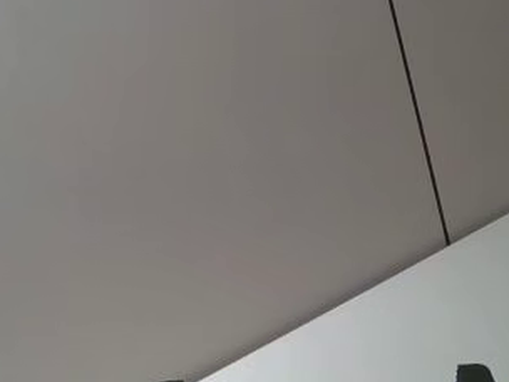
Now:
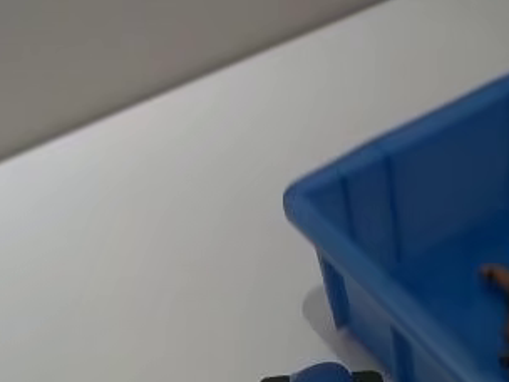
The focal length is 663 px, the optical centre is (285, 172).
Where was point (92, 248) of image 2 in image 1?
out of view
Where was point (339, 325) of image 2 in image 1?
out of view
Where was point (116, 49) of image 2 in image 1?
[115, 365]
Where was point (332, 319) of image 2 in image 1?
out of view
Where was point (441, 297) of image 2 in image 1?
out of view
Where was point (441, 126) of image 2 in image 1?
out of view
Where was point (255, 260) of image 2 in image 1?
out of view
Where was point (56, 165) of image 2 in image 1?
out of view
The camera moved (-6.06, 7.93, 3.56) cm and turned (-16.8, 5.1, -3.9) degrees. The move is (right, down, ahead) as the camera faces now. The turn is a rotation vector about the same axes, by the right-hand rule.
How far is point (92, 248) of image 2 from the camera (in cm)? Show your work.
Same point in image 1: out of view, so can't triangulate
Estimated depth: about 37.6 cm
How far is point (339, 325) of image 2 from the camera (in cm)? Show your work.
Same point in image 1: out of view, so can't triangulate
Estimated depth: about 29.3 cm
